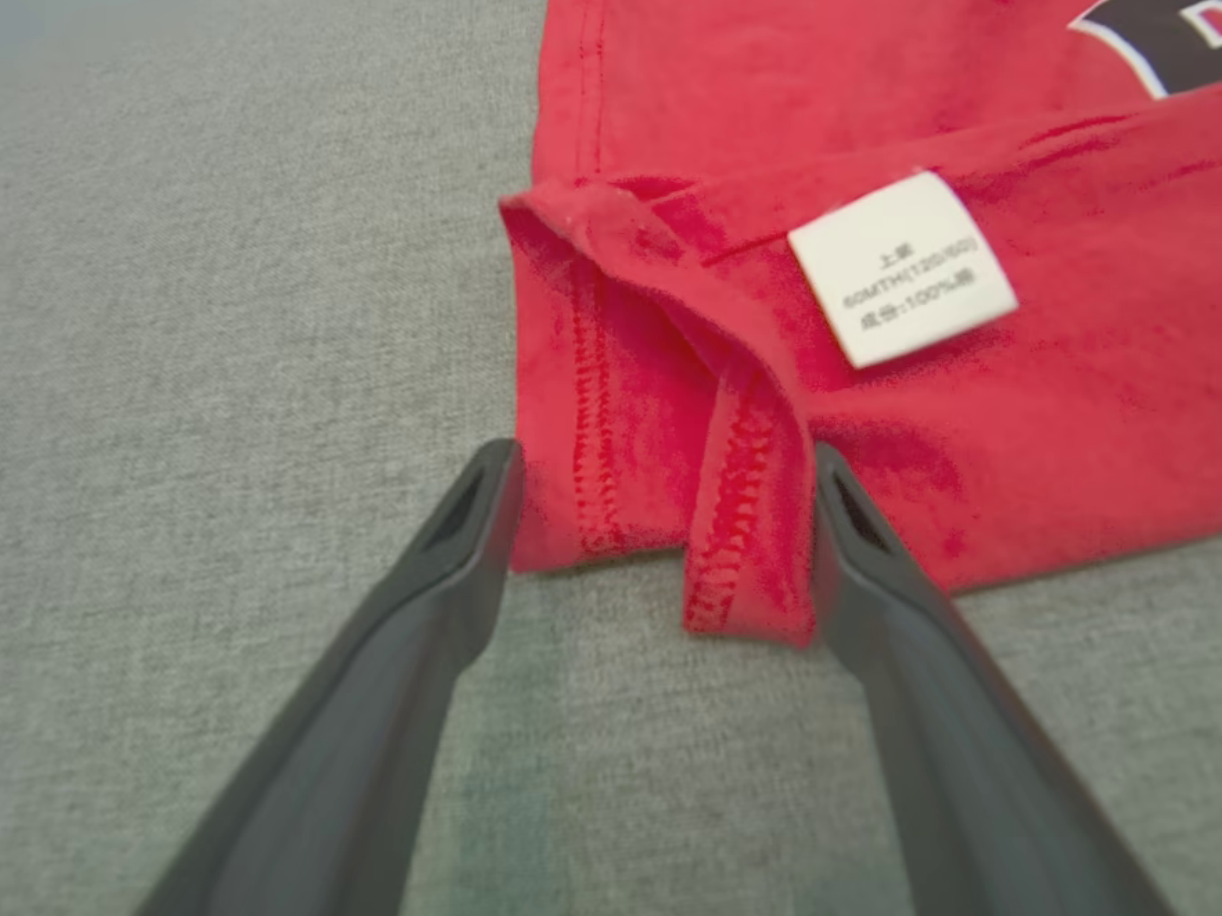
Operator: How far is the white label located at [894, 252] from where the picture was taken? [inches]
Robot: 4.2in
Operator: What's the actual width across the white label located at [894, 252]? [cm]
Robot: 2.6cm
